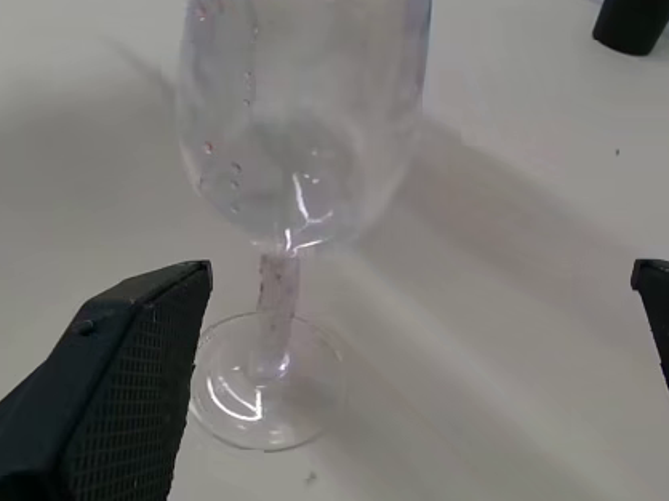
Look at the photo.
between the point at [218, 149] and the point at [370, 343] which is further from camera the point at [370, 343]
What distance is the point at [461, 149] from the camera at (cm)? 44 centimeters
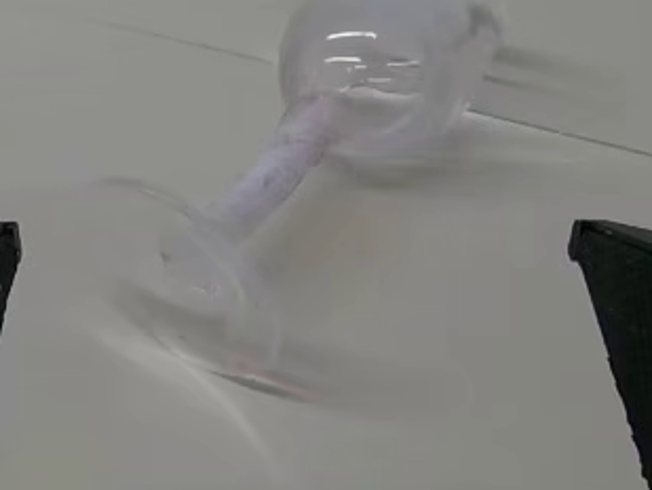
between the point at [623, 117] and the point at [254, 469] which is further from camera the point at [623, 117]
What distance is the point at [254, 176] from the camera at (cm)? 27 centimeters
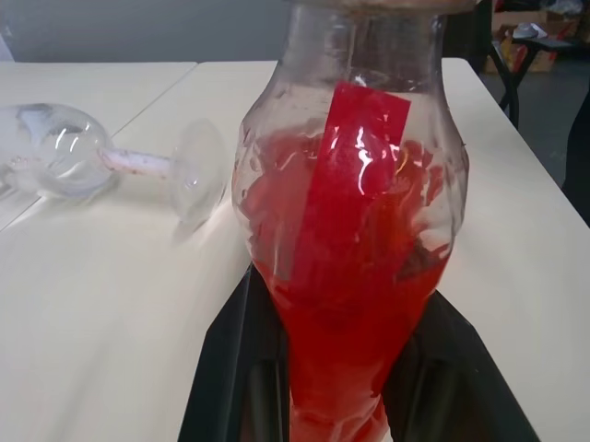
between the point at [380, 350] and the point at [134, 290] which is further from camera the point at [134, 290]
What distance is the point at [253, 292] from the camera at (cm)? 7 centimeters
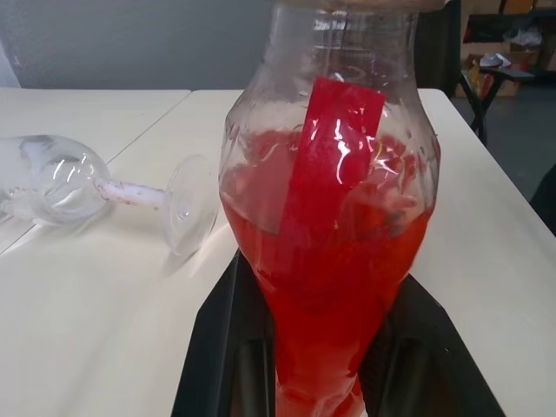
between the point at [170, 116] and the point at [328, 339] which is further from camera the point at [170, 116]
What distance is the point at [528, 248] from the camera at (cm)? 23 centimeters
